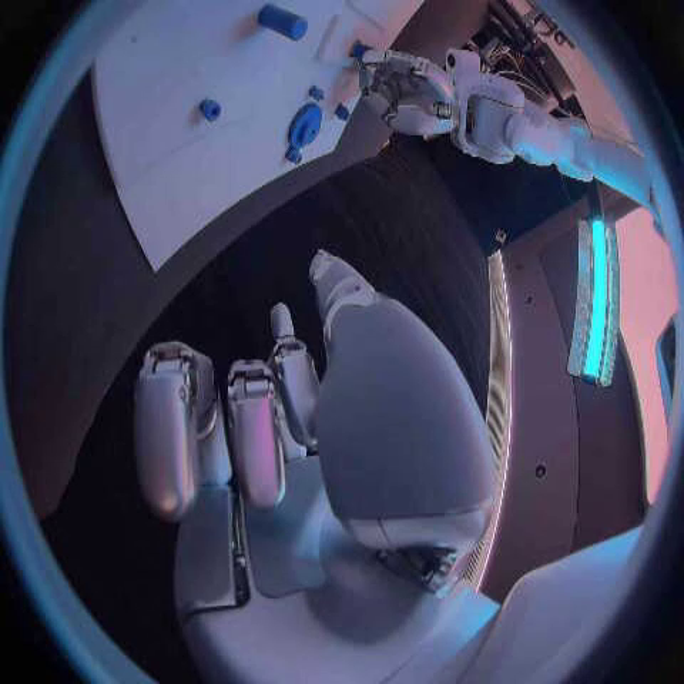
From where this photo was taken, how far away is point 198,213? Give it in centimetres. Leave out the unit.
17.7
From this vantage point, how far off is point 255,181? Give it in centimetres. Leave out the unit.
23.3
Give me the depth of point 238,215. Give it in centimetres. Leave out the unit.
27.1
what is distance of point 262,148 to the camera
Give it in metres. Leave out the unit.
0.191
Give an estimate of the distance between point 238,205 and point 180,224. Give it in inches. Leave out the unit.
4.6
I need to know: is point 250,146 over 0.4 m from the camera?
no
